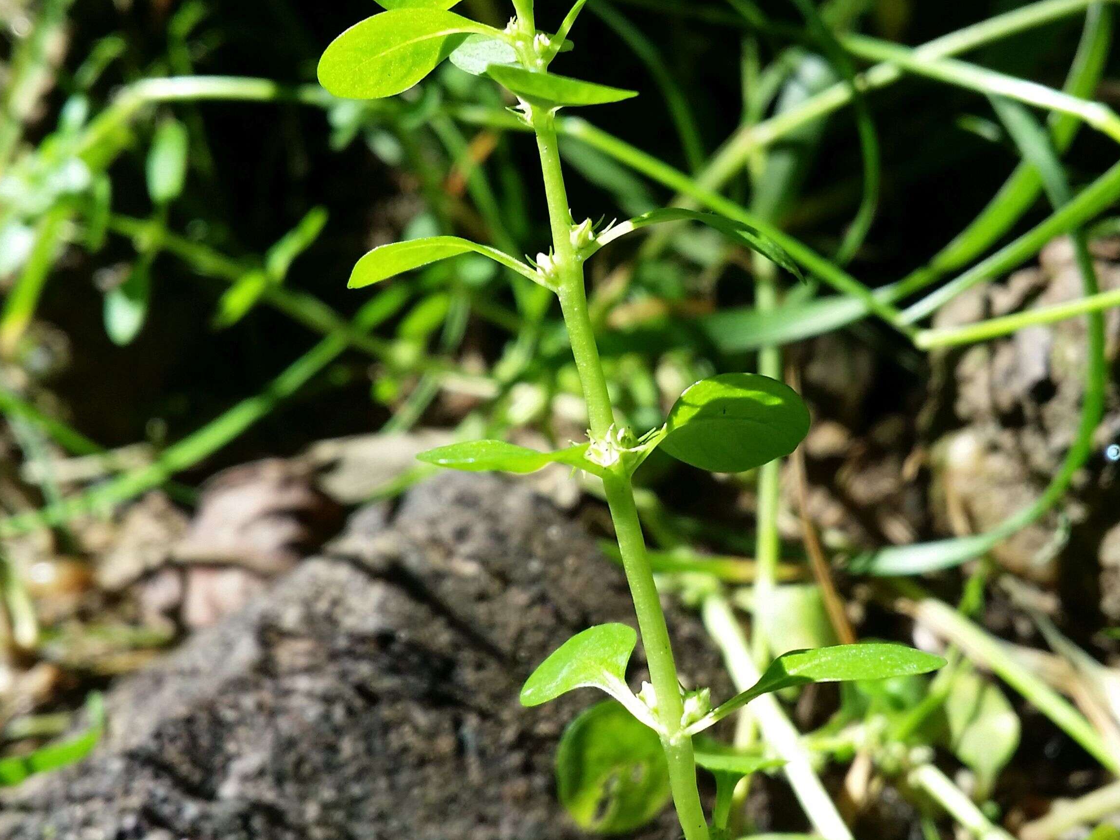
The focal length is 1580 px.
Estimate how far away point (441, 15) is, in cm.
9.6
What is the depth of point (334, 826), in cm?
15.2
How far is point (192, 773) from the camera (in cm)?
15.3
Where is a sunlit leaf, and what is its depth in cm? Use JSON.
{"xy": [834, 669], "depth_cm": 10.1}
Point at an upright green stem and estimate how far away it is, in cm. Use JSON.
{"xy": [620, 505], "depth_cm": 10.2}
